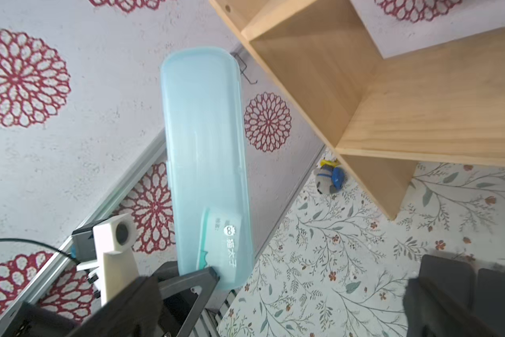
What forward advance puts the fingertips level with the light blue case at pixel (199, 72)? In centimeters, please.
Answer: 19.0 centimeters
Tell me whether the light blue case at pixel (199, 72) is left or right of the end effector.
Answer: left
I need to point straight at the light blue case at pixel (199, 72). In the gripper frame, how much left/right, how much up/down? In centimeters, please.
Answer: 8.0 centimeters to the left and 3.0 centimeters up
